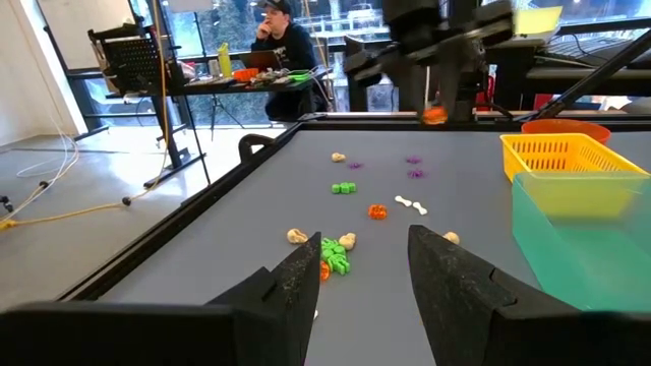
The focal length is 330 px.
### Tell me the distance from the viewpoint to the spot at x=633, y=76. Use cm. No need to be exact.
79 cm.

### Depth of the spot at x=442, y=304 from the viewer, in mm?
79 mm.

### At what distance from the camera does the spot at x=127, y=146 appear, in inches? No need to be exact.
146 in.

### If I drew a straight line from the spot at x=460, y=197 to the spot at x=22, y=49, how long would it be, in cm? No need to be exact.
507 cm.

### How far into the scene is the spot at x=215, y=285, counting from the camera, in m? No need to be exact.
0.33 m.

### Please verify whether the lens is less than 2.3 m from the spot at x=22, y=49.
No.

